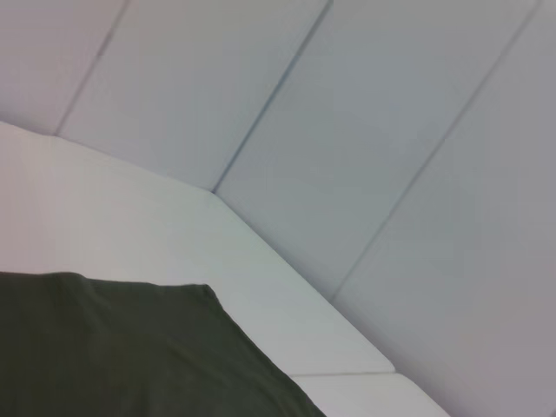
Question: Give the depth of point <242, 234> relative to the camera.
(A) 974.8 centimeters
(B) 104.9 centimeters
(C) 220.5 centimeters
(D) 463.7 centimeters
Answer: B

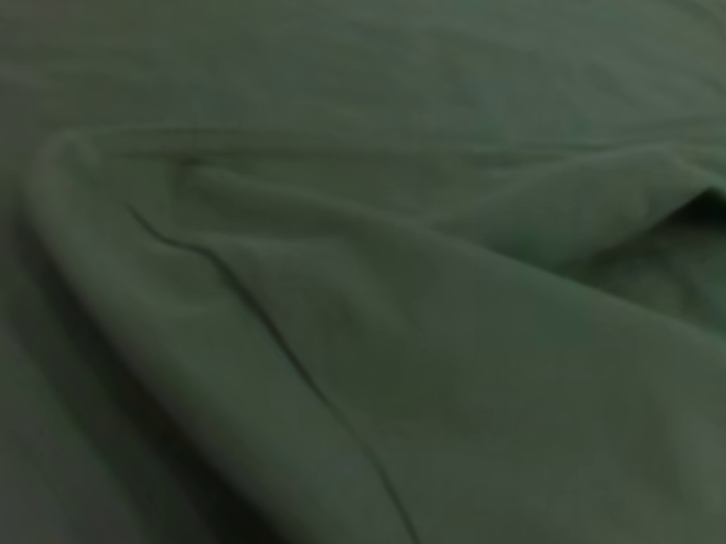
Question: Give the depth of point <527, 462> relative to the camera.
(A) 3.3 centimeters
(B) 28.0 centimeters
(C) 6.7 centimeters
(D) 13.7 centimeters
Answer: B

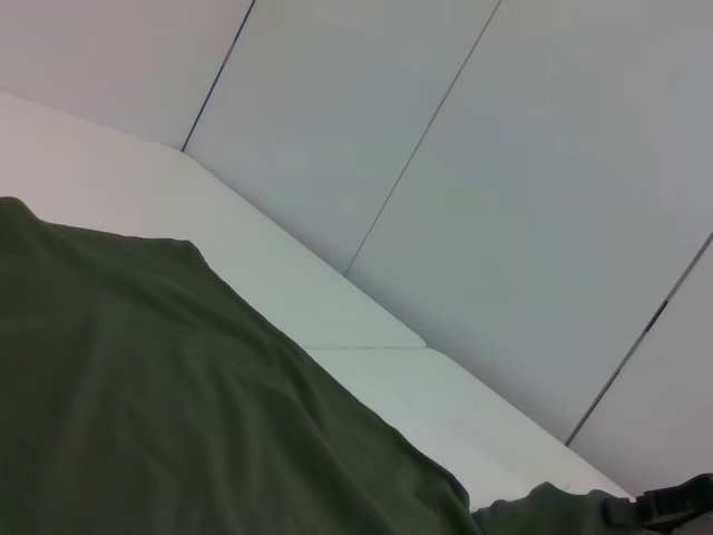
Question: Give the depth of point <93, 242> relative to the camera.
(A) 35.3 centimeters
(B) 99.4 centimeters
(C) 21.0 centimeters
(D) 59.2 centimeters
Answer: D

